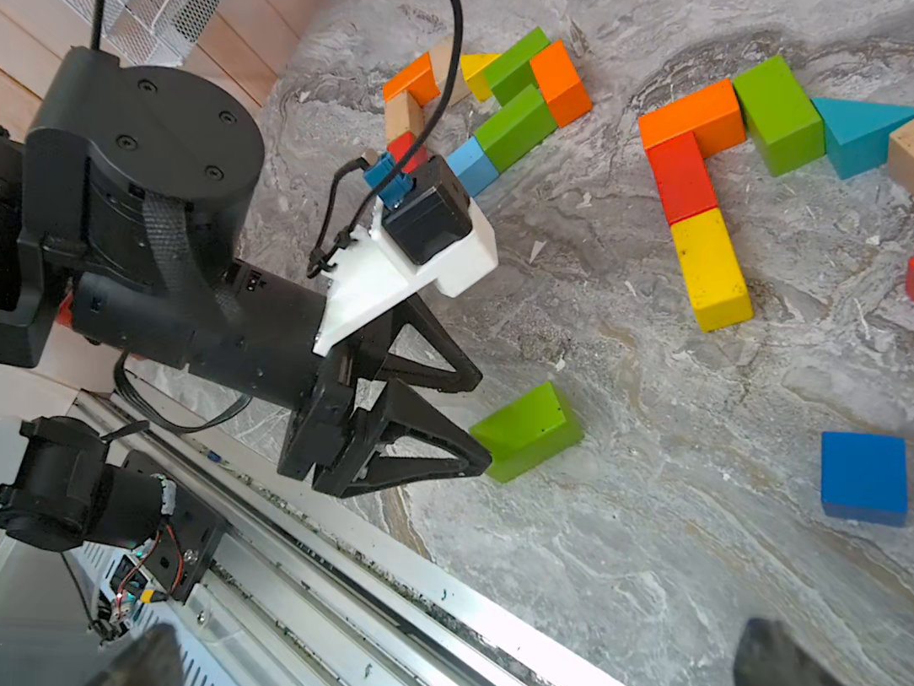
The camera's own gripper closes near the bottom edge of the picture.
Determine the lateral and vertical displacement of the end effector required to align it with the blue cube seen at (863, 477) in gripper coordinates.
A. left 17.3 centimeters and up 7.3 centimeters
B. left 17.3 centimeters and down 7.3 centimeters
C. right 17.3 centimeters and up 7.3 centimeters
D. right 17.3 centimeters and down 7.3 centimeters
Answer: D
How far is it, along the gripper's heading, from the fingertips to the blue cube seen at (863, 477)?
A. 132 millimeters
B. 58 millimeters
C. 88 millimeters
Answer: A
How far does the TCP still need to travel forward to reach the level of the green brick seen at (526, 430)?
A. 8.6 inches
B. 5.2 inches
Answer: A
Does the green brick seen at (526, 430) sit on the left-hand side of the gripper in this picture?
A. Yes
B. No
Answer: B
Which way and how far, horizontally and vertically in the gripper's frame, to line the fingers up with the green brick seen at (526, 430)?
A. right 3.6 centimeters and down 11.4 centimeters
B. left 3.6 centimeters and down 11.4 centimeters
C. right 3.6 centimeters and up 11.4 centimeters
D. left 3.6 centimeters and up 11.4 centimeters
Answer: A
